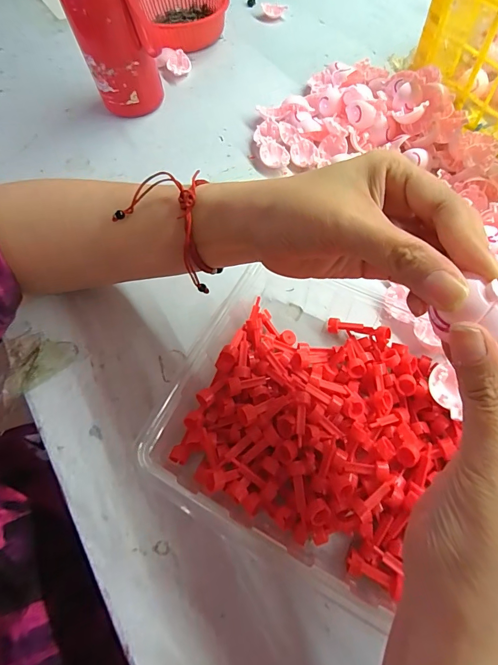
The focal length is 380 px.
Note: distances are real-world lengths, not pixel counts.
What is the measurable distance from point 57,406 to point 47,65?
0.463 metres

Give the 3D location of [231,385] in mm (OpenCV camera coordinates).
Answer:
(-10, 31, 274)

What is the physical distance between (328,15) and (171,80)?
0.272 meters

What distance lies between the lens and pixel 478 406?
0.145 metres

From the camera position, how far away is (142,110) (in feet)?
1.354

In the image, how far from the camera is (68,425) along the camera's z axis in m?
0.297

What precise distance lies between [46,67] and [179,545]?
1.873ft

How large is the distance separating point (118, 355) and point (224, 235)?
0.494ft

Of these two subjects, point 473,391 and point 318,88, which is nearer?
point 473,391

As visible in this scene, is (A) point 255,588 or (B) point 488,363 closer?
(B) point 488,363

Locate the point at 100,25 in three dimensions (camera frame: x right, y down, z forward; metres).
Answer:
(-0.160, -0.334, 0.366)

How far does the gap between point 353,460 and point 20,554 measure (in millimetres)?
227

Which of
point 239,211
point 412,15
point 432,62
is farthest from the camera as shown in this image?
point 412,15

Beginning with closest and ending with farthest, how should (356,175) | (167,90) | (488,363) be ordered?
(488,363) < (356,175) < (167,90)

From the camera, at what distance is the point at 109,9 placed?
348 millimetres

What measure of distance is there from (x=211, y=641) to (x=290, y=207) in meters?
0.241

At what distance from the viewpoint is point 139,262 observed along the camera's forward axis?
24.8cm

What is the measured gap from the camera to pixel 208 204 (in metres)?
0.208

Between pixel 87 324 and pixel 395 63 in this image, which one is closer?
pixel 87 324

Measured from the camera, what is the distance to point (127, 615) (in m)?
0.256

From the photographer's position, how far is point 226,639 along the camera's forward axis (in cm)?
24.9

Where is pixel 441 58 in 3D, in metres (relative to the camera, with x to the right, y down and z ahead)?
(0.207, -0.295, 0.342)

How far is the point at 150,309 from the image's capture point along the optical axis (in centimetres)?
33.1
